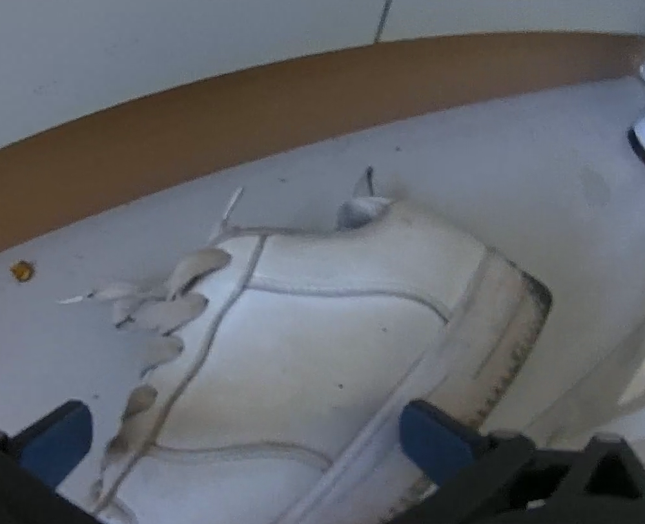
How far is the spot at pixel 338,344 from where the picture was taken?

13.0 centimeters.

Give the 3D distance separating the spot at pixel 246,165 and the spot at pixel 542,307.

17.5 centimeters.

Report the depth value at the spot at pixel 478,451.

9.6 centimeters.

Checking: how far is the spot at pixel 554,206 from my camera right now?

29.8 centimeters.

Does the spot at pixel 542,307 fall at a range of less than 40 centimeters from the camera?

Yes.

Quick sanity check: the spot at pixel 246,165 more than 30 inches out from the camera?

No.

